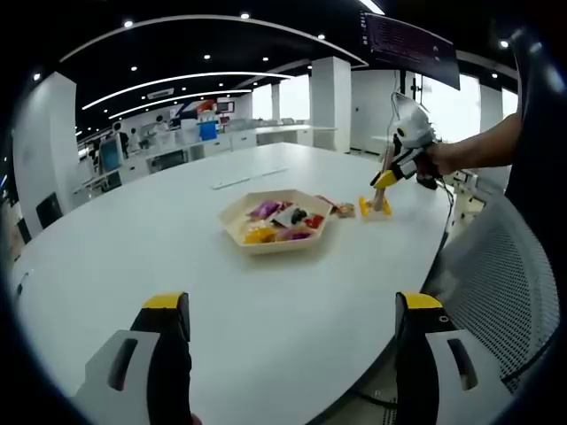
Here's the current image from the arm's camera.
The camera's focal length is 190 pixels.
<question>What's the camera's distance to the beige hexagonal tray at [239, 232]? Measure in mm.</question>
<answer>about 331 mm</answer>
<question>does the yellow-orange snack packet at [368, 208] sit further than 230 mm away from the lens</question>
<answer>yes</answer>
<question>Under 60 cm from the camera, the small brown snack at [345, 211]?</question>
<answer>yes</answer>
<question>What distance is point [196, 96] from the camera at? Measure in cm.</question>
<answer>about 514.2 cm</answer>
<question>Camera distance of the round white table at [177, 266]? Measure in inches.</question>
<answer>about 10.5 in</answer>
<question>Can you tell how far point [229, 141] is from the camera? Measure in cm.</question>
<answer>about 232.8 cm</answer>
